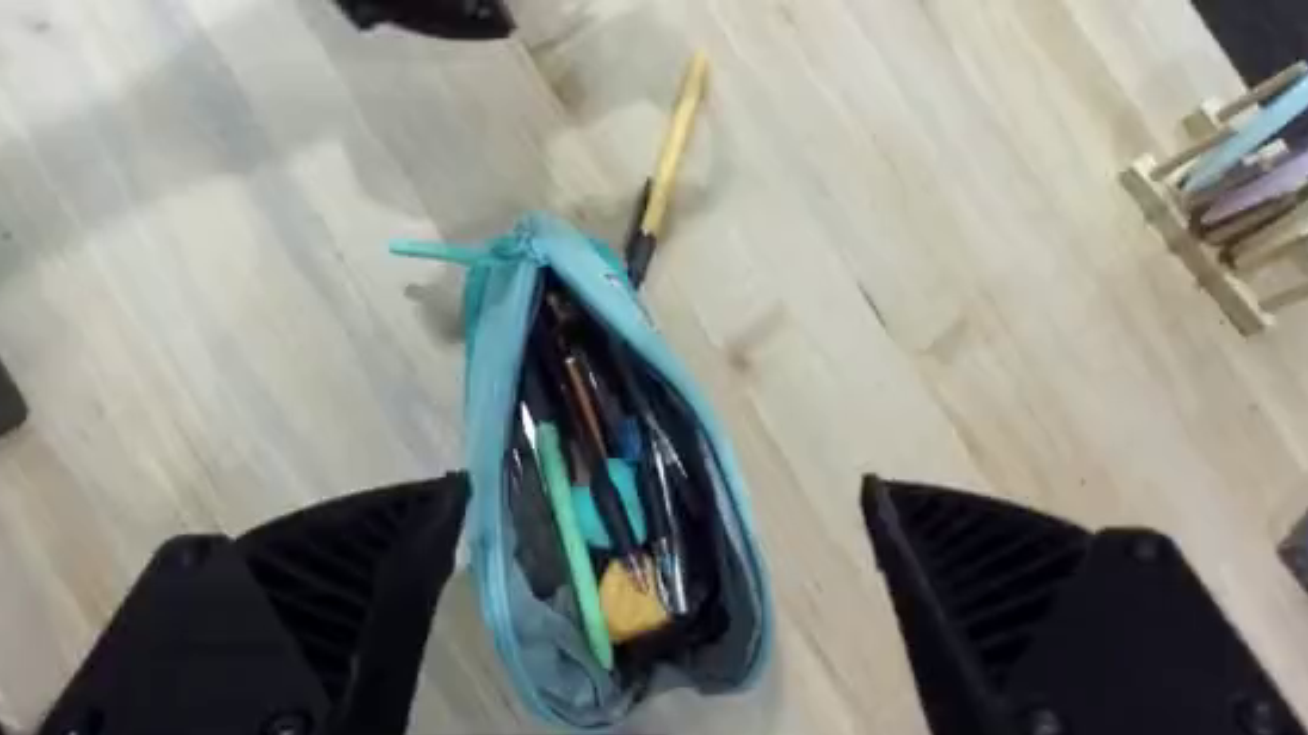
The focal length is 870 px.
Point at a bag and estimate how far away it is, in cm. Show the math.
Position in the image: (581, 695)
Edge pixels: (532, 213), (649, 693)
Size in pixels = sqrt((649 - 532)^2 + (693 - 213)^2) = 494 px
True size ≈ 21.8 cm
Depth = focal length * true size / size in pixels = 870 * 21.8 / 494 = 38.4 cm
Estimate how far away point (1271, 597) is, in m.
0.505
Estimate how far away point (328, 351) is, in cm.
41.6
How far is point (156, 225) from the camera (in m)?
0.409
